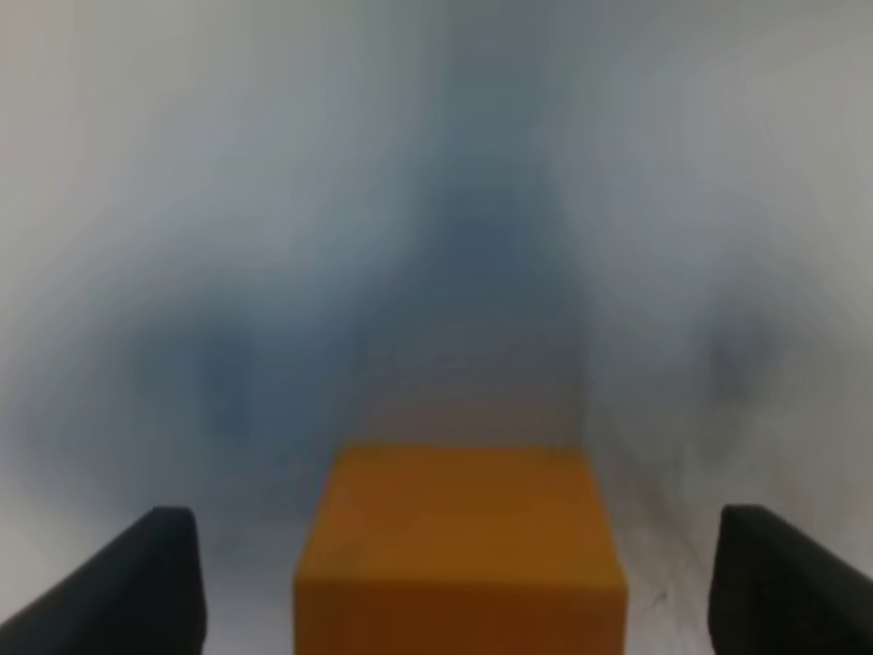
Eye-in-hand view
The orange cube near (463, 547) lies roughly 15 mm from the fingertips.
